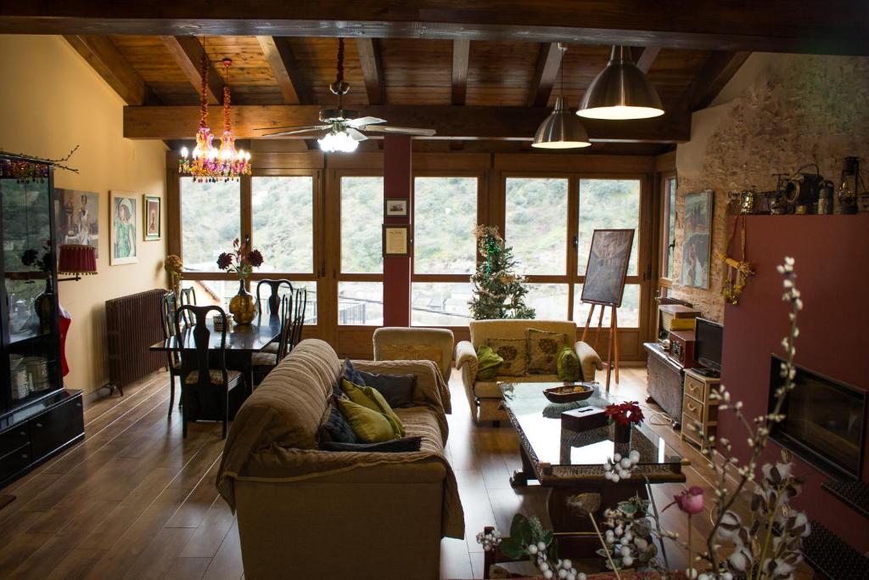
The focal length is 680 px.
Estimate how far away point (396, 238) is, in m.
7.156
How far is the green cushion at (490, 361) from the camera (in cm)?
581.2
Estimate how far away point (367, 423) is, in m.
3.688
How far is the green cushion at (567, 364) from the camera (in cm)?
577.7
